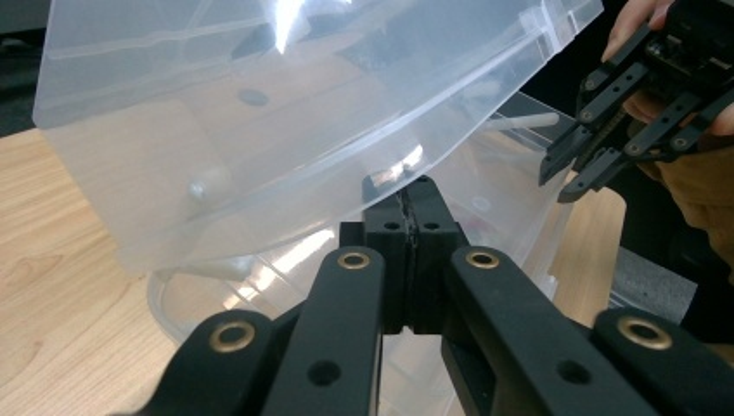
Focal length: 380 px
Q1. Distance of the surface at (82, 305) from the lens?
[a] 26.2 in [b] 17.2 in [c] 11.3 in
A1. c

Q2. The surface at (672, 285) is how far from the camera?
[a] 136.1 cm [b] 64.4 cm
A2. a

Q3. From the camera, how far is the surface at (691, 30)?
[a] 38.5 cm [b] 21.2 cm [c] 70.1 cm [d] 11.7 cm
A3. b

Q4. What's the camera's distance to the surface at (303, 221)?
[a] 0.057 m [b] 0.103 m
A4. b

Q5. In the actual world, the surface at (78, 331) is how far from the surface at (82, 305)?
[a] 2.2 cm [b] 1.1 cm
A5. a

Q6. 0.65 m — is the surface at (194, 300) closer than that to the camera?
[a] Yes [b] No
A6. a

